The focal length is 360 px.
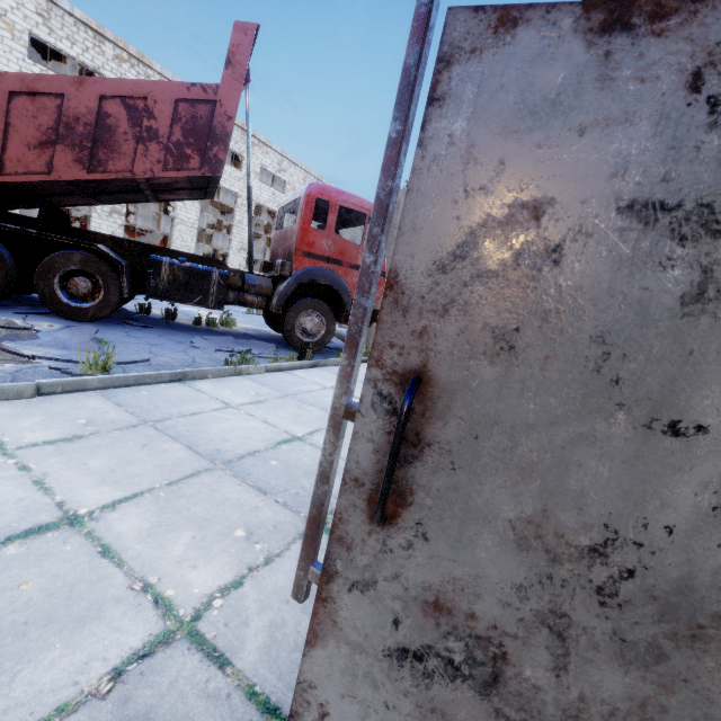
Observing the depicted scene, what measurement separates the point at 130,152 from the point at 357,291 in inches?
269

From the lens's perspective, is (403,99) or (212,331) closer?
(403,99)

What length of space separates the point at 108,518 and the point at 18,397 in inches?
82.8

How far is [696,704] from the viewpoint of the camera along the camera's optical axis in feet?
2.68

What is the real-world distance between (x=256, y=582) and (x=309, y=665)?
0.85m

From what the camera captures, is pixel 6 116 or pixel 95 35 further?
pixel 95 35

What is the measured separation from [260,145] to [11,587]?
1208 inches

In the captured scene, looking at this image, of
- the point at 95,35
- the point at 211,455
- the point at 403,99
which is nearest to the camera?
the point at 403,99

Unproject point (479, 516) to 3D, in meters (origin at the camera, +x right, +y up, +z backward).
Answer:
(0.31, -0.41, -0.94)

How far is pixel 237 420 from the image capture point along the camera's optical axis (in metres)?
3.89

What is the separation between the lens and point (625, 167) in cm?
77

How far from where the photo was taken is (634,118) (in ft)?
2.49

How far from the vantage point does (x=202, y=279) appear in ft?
23.0

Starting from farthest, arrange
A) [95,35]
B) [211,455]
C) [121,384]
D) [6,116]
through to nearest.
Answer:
[95,35], [6,116], [121,384], [211,455]

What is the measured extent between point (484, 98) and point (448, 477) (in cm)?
93

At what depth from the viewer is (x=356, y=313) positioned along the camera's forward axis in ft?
5.23

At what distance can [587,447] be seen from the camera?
0.84 meters

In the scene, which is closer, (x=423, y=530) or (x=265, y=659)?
(x=423, y=530)

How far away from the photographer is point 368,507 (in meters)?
1.04

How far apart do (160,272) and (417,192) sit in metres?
7.04

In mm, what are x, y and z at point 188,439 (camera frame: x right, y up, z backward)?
(-1546, -715, -3244)

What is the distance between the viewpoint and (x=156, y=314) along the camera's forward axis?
9.38 m

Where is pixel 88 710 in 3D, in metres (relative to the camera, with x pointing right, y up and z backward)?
(-0.93, -1.20, -1.24)
